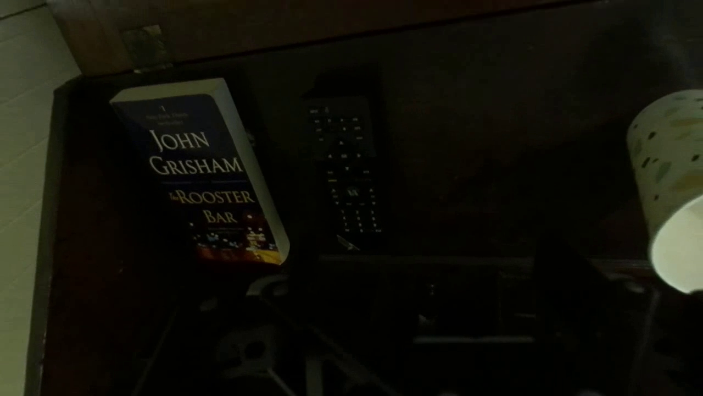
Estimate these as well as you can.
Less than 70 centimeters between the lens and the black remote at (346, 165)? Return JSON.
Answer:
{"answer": true}
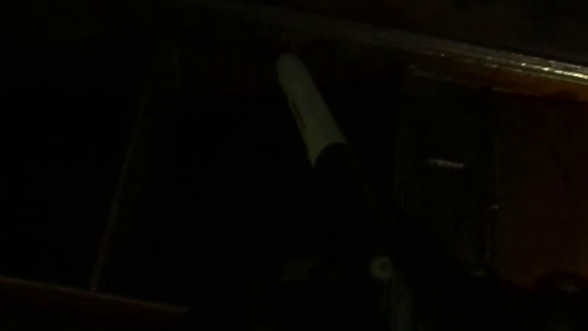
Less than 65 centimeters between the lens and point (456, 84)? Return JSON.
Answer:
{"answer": true}
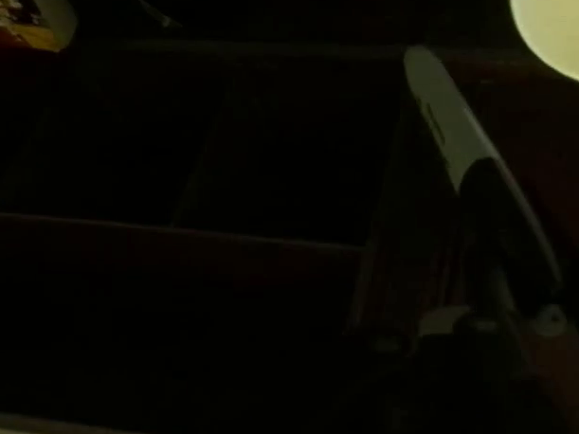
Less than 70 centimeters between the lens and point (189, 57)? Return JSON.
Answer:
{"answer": true}
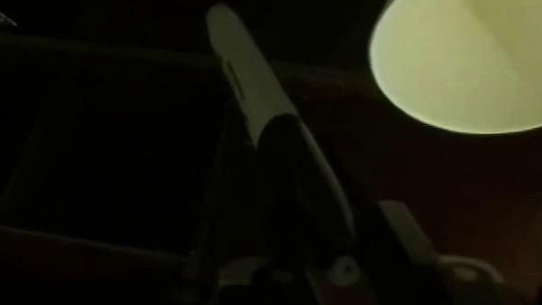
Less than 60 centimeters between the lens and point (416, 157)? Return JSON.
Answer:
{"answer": true}
